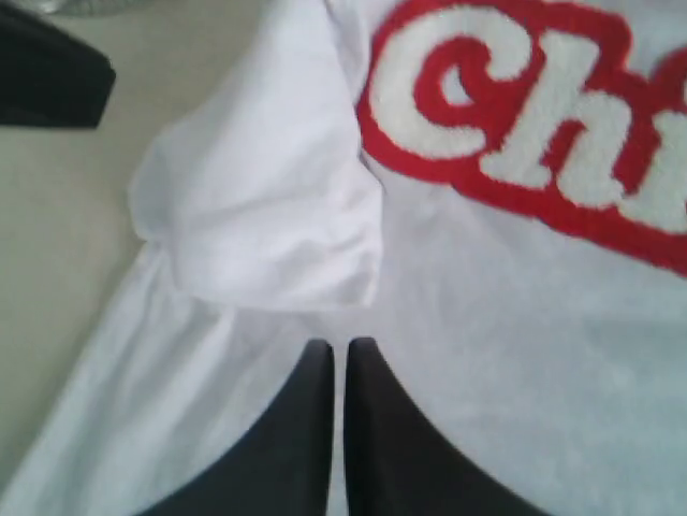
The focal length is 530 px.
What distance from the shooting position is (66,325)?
282 mm

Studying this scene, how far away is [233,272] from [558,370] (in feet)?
0.403

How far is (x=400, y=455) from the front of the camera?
0.073 meters

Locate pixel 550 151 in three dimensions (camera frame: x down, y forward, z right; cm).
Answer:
(-3.2, 19.9, 7.8)

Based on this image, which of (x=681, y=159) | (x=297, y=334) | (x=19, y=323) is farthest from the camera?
(x=19, y=323)

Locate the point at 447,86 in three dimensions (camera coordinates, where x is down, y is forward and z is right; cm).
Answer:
(-6.2, 22.0, 4.4)

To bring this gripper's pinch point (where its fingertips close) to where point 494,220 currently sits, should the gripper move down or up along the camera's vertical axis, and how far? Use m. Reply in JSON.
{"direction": "up", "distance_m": 0.038}

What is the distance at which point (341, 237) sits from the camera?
215 mm

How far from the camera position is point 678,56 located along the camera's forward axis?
0.618 feet

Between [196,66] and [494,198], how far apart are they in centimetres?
17.9

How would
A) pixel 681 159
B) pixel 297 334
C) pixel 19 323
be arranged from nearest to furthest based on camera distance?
pixel 681 159 → pixel 297 334 → pixel 19 323

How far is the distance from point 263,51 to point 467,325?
0.127 metres

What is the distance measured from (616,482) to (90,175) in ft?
0.945

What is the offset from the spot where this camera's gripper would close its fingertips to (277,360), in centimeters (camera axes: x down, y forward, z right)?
(2.0, 10.4, -2.7)

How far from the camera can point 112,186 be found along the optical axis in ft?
0.965

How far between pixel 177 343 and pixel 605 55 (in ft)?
0.698

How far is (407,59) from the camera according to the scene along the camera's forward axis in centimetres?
22.8

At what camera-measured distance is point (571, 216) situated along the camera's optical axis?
0.192 m

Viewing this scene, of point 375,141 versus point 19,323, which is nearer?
point 375,141

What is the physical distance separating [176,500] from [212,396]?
7.04 inches

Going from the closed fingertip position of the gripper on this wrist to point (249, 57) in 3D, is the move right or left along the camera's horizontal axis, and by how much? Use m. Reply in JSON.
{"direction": "left", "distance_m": 0.035}

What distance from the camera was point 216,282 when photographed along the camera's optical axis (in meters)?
0.206

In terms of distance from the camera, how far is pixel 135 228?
0.852 feet

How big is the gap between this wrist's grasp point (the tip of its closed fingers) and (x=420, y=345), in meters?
0.089

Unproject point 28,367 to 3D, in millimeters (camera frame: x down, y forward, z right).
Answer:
(69, 285, -167)

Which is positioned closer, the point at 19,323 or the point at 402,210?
the point at 402,210

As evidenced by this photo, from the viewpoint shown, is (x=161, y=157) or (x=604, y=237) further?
(x=161, y=157)
